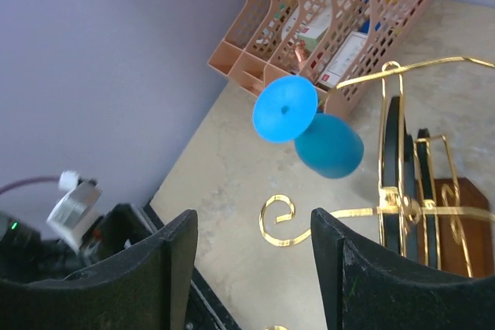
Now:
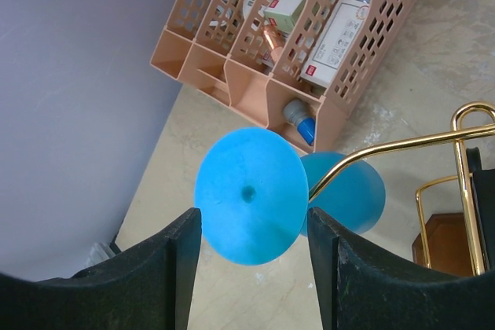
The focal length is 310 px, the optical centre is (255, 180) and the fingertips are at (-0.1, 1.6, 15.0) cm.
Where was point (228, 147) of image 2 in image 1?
[275, 87]
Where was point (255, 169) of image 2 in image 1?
[291, 97]
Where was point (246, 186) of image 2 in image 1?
[284, 106]
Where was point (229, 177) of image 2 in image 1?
[274, 102]
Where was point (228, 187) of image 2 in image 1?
[272, 107]
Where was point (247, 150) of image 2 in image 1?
[287, 87]
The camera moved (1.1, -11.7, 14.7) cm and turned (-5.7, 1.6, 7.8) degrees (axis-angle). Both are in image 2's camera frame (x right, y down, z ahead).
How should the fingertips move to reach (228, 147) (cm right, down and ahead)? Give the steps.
In image 1: (275, 87)
Lens distortion: small
Corrected for the turn = (275, 87) rotated by (5.7, -1.6, -7.8) degrees = (252, 51)
Parallax in y = 51 − 147 = -96 px
Pixels from centre = 51 − 180 = -129 px
Depth = (focal length × move down − pixels from centre × move ahead) / parallax = (310 × (-11.7) − (-129) × 14.7) / (-96) = (-3627 − (-1896.3)) / (-96) = -1730.7 / (-96) = 18.0 cm
Right of the camera = (x − centre x) × depth / focal length = (228 − 255) × 18.0 / 310 = -1.6 cm
Down from the camera = (y − centre y) × depth / focal length = (147 − 180) × 18.0 / 310 = -1.9 cm
From the fingertips = (right, down, depth) − fingertips = (-1.6, -1.9, 18.0) − (-0.1, 1.6, 15.0) = (-1.5, -3.5, 3.0) cm
Between the fingers? no
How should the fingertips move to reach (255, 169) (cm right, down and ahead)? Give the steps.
In image 1: (291, 97)
Lens distortion: small
Corrected for the turn = (291, 97) rotated by (5.7, -1.6, -7.8) degrees = (269, 60)
Parallax in y = 60 − 169 = -109 px
Pixels from centre = 60 − 180 = -120 px
Depth = (focal length × move down − pixels from centre × move ahead) / parallax = (310 × (-11.7) − (-120) × 14.7) / (-109) = (-3627 − (-1764)) / (-109) = -1863 / (-109) = 17.1 cm
Right of the camera = (x − centre x) × depth / focal length = (255 − 255) × 17.1 / 310 = 0.0 cm
Down from the camera = (y − centre y) × depth / focal length = (169 − 180) × 17.1 / 310 = -0.6 cm
From the fingertips = (right, down, depth) − fingertips = (0.0, -0.6, 17.1) − (-0.1, 1.6, 15.0) = (0.1, -2.2, 2.1) cm
Between the fingers? no
